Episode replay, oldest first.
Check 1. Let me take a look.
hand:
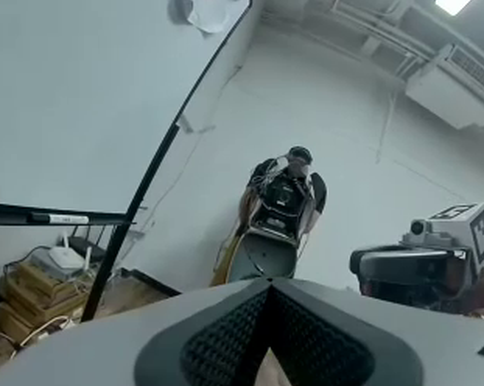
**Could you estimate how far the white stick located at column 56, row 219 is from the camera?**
1.4 feet.

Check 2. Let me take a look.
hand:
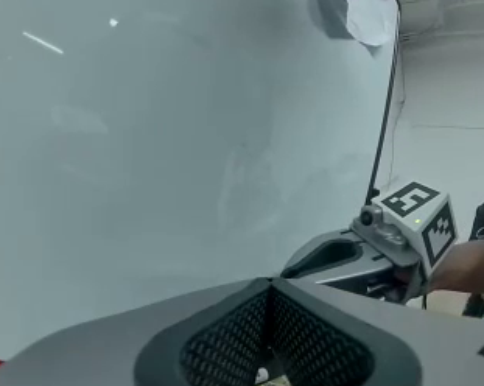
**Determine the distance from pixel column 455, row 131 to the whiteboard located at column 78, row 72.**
7.2 feet.

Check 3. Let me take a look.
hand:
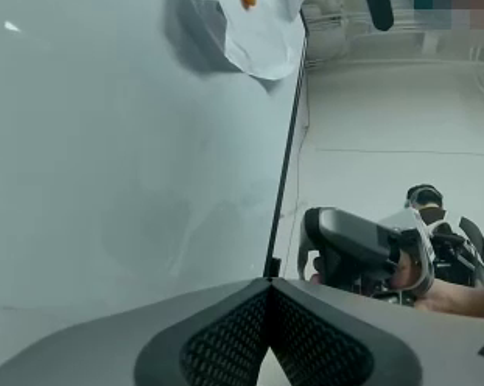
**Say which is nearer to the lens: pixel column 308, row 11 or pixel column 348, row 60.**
Pixel column 308, row 11.

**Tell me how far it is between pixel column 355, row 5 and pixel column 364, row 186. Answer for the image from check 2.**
1.2 feet.

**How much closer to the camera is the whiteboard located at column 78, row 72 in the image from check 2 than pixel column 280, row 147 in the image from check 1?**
6.8 feet.

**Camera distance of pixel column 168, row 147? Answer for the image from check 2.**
0.6 feet.

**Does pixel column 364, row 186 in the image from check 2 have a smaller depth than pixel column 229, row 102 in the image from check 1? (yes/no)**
Yes.

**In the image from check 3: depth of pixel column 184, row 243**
0.8 feet.

